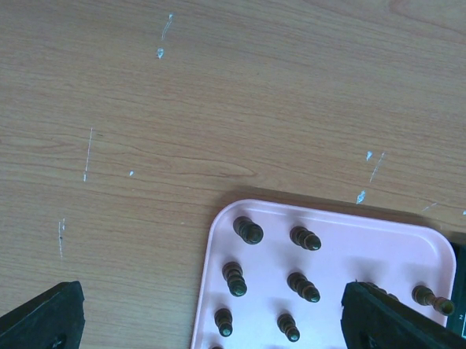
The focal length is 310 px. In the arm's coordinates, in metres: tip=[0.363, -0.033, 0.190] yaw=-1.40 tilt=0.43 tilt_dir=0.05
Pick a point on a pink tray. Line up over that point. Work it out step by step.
Pink tray: at (397, 255)
Spot straight below the gripper: (201, 228)
Error right in the picture: about 0.177 m
Error up in the picture: about -0.026 m
Picture right, in the arm's axes = (cos(yaw), sin(yaw)) = (cos(-1.40), sin(-1.40)) = (0.170, -0.985)
Picture up, in the arm's axes = (-sin(yaw), cos(yaw)) = (0.985, 0.170)
Move = error right * picture right + error up * picture up = 0.177 * (0.170, -0.985) + (-0.026) * (0.985, 0.170) = (0.004, -0.179) m
Target = tip + move = (0.363, -0.033) + (0.004, -0.179) = (0.367, -0.212) m
Distance to move = sqrt(0.004^2 + (-0.179)^2) = 0.179 m
Lined up to begin with (within 0.02 m)? 0.179 >= 0.02, so no
